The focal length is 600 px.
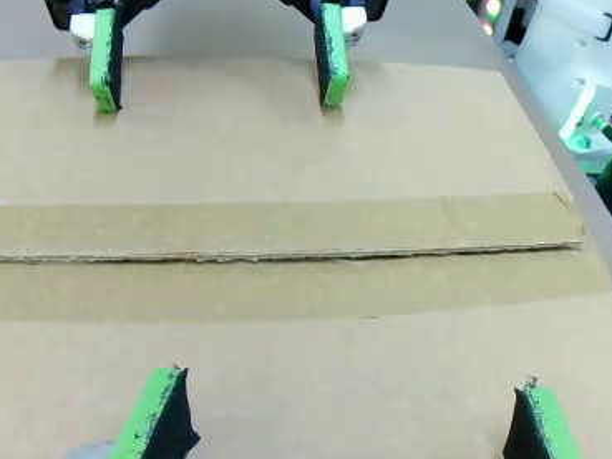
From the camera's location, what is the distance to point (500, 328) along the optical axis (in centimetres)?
17.9

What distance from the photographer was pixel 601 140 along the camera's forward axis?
63.5 centimetres

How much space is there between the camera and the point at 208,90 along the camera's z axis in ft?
0.813

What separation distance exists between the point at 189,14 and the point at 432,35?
222mm

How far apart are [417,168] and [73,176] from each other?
127 mm

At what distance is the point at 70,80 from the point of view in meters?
0.245

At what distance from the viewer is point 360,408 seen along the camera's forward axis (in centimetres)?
15.6

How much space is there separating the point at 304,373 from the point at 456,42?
0.448 m

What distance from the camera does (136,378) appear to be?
0.508 ft

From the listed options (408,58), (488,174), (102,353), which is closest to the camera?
(102,353)

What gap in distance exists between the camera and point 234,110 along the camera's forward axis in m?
0.240

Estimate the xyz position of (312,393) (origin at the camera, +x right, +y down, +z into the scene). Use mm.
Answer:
(2, 44, 159)

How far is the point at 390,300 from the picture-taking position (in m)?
0.183

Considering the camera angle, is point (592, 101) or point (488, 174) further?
point (592, 101)

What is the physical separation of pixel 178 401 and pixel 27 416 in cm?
4.7

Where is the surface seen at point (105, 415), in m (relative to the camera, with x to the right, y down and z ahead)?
(-0.052, 0.047, 0.144)

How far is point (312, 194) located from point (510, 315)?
7.9cm

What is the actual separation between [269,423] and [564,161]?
1.174 ft

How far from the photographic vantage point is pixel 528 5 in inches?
79.20

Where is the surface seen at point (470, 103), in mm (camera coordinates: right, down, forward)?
(74, -57, 261)

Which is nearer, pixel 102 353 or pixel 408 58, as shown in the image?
pixel 102 353

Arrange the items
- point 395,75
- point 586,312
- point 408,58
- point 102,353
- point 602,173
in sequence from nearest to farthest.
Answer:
point 102,353 < point 586,312 < point 395,75 < point 408,58 < point 602,173
